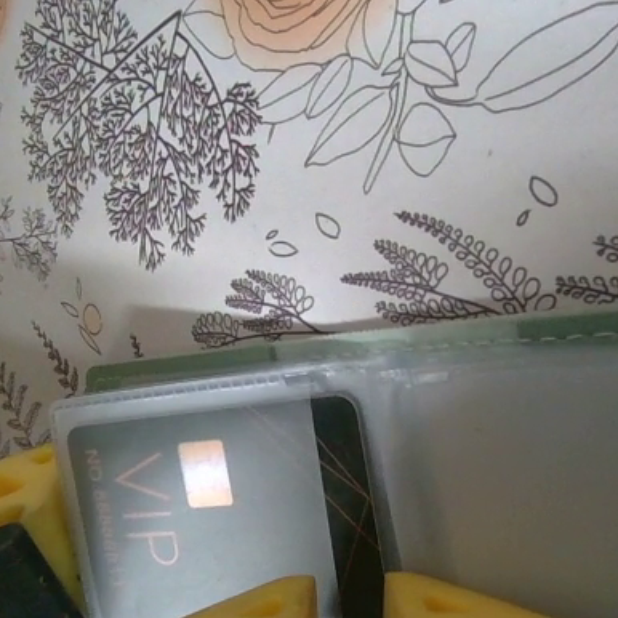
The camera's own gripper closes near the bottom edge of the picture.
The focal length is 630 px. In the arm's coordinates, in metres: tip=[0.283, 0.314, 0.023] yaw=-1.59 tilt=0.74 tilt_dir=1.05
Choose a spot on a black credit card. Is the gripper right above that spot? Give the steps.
Black credit card: pixel (343, 463)
Spot straight below the gripper: (355, 600)
Offset right in the picture ≈ -0.001 m
Offset up in the picture ≈ 0.021 m
Picture right, in the arm's axes = (cos(yaw), sin(yaw)) = (cos(-1.59), sin(-1.59)) = (-0.019, -1.000)
Picture up, in the arm's axes = (-sin(yaw), cos(yaw)) = (1.000, -0.019)
Move = offset right * picture right + offset up * picture up = -0.001 * (-0.019, -1.000) + 0.021 * (1.000, -0.019) = (0.021, 0.001) m
Target = tip + move = (0.283, 0.314) + (0.021, 0.001) = (0.304, 0.315) m
Distance to move = sqrt(0.021^2 + 0.001^2) = 0.021 m
Lined up (within 0.02 m)? 0.021 >= 0.02, so no
